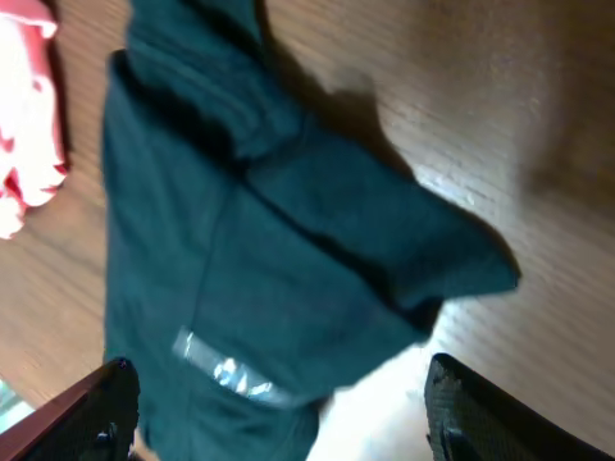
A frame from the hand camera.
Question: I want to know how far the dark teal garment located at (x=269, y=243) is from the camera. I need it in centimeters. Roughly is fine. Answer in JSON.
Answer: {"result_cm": 14}

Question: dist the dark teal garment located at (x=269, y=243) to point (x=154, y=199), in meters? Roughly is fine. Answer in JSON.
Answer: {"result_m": 0.04}

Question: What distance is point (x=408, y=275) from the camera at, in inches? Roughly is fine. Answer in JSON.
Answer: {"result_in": 6}

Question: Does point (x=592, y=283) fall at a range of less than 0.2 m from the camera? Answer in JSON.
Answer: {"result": true}

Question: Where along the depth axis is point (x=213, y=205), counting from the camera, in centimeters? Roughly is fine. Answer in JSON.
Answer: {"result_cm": 14}

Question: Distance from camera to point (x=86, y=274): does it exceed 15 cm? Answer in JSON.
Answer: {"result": true}

